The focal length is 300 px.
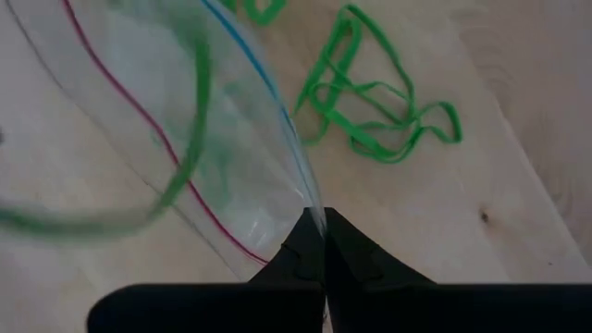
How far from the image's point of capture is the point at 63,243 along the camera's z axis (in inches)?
8.68

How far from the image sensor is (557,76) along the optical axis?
0.17m

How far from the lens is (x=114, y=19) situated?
19.2cm

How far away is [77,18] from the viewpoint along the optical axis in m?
0.20

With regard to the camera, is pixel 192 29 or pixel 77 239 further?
pixel 77 239

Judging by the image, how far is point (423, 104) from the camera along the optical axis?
0.588 ft

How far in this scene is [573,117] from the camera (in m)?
0.17

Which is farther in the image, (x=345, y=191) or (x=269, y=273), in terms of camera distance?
(x=345, y=191)

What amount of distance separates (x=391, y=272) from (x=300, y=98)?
141 millimetres

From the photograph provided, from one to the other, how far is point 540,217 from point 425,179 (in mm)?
73

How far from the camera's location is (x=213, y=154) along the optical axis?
0.20 metres

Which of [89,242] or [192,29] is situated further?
[89,242]

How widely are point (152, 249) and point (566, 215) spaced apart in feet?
0.88

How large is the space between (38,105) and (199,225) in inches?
5.58

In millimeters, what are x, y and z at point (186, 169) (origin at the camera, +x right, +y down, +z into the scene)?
(-75, 0, 200)

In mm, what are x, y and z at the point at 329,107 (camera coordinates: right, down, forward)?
(19, -37, 183)

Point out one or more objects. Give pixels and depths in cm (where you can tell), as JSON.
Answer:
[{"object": "desk", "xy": [499, 139], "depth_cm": 17.7}, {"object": "clear bag", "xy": [140, 121]}]

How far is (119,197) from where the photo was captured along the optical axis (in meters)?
0.21
